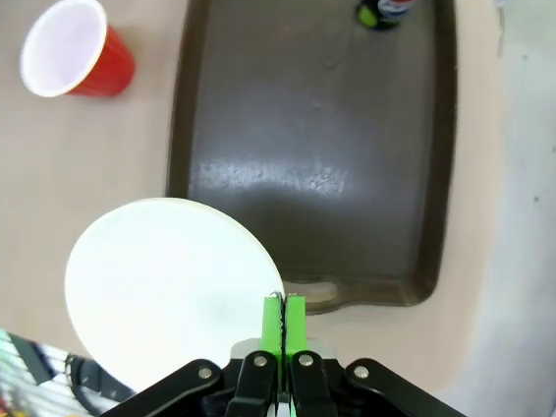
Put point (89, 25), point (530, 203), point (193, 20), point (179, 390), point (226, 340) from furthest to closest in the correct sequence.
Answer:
point (530, 203)
point (193, 20)
point (89, 25)
point (226, 340)
point (179, 390)

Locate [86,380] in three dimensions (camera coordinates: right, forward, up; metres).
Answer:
(-0.357, 0.544, -0.317)

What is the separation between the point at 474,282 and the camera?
0.360 m

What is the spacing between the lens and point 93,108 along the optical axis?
1.196 ft

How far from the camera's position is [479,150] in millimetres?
347

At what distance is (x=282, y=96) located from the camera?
349 millimetres

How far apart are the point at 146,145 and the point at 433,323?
14.84 inches

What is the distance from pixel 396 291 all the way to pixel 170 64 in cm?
34.3

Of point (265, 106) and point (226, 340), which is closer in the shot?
point (226, 340)

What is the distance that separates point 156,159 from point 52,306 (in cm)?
24.6

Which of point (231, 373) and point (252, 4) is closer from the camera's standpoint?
point (231, 373)

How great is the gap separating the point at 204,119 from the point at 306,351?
30.0 centimetres

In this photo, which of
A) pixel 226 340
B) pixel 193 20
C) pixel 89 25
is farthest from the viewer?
pixel 193 20

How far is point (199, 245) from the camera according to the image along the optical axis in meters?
0.149

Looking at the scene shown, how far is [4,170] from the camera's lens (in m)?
0.379

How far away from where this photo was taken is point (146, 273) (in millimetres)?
152

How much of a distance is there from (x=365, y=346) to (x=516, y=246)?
1.234 meters

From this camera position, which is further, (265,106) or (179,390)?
(265,106)

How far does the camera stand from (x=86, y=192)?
0.374m

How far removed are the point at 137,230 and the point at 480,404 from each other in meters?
1.817

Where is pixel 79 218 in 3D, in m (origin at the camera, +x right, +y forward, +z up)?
(-0.236, 0.377, -0.011)

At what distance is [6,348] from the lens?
0.564m

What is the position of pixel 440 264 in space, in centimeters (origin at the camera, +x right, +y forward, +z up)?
(16.5, 33.3, -5.5)
